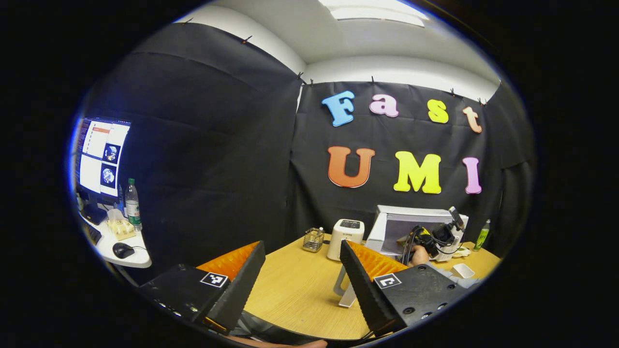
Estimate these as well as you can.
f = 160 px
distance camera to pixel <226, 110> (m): 0.70
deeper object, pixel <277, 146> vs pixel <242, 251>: pixel <277, 146>
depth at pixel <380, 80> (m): 1.04
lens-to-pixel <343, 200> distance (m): 0.99
